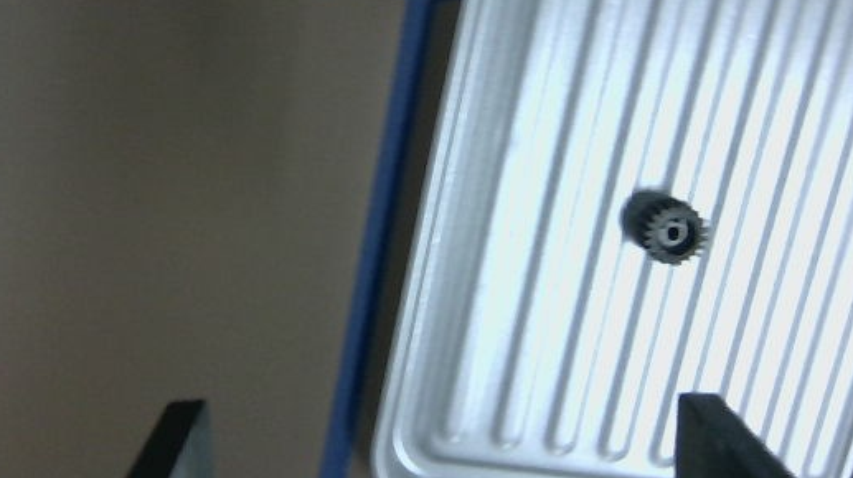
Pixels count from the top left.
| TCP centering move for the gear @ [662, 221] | 0.081 m right, then 0.022 m up. |
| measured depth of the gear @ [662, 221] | 0.253 m. |
